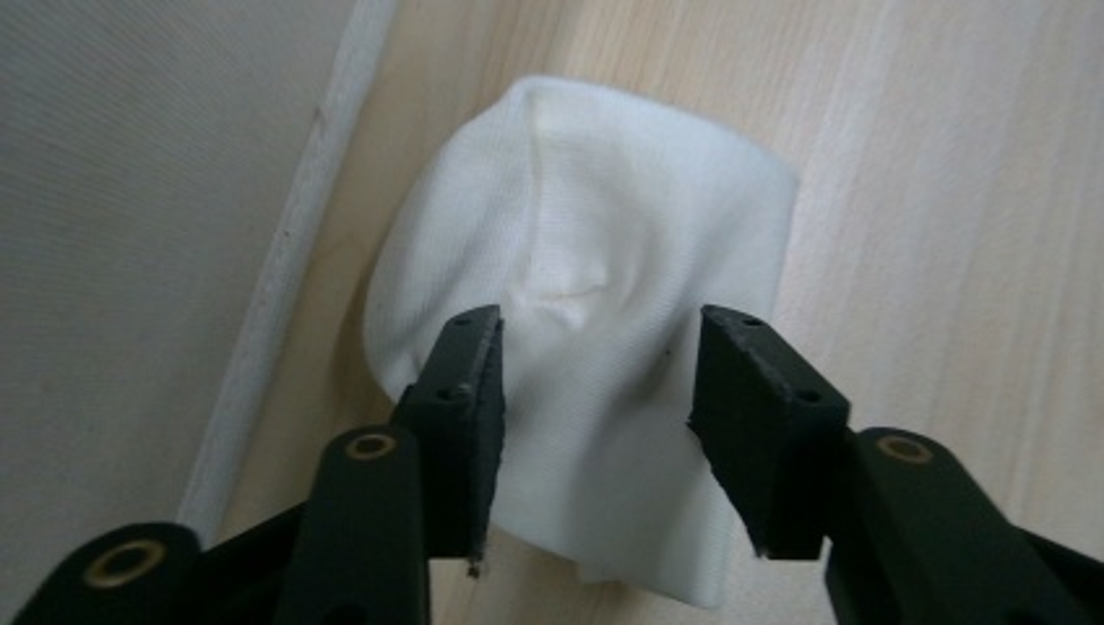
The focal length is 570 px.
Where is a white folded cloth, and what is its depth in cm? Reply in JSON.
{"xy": [587, 298], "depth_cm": 9.8}
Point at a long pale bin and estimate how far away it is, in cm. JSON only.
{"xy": [134, 196], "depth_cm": 7.2}
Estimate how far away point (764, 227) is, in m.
0.116
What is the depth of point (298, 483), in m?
0.118
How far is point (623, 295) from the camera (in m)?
0.098
